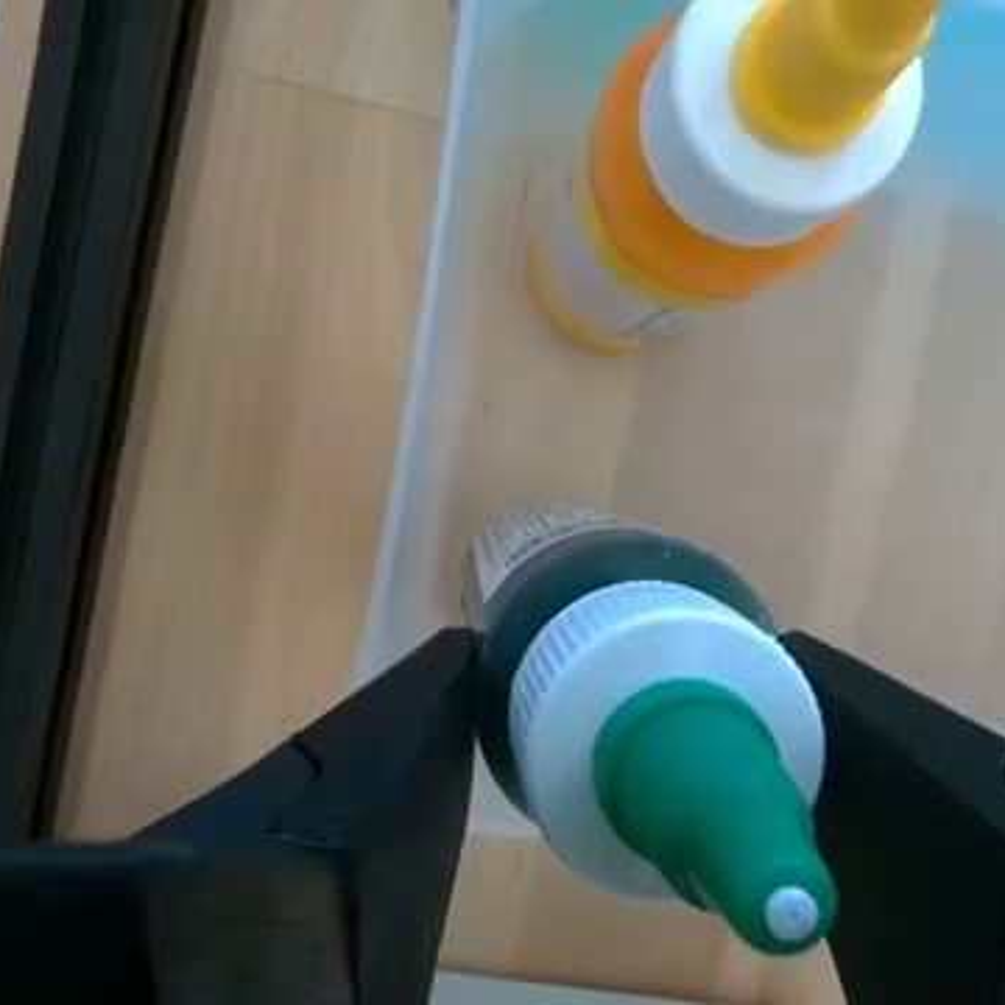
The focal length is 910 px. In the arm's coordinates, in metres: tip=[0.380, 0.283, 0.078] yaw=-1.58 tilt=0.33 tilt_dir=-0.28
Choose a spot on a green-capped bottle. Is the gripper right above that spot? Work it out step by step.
Green-capped bottle: at (654, 741)
Spot straight below the gripper: (619, 668)
Gap right in the image: about -0.003 m
Gap up in the image: about 0.001 m
Image right, in the arm's axes = (cos(yaw), sin(yaw)) = (cos(-1.58), sin(-1.58)) = (-0.009, -1.000)
Image up, in the arm's axes = (-sin(yaw), cos(yaw)) = (1.000, -0.009)
Move = gap right * image right + gap up * image up = -0.003 * (-0.009, -1.000) + 0.001 * (1.000, -0.009) = (0.001, 0.003) m
New position = tip + move = (0.380, 0.283) + (0.001, 0.003) = (0.381, 0.286) m
Length of the move = sqrt(0.001^2 + 0.003^2) = 0.003 m
Lined up (within 0.02 m)? 0.003 < 0.02, so yes
